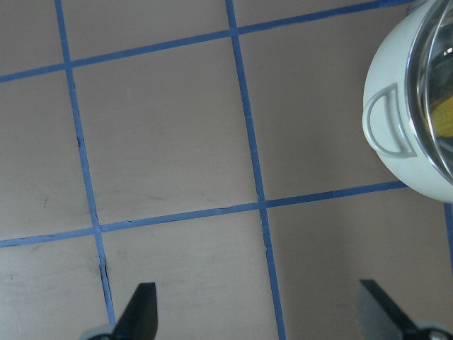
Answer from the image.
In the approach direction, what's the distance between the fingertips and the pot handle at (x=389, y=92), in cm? 17.0 cm
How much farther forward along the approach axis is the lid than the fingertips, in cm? 16.0 cm
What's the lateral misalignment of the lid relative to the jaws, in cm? right 17.7 cm
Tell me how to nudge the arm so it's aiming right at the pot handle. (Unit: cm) right 14.4 cm, then up 11.7 cm
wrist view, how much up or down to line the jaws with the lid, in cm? up 14.1 cm
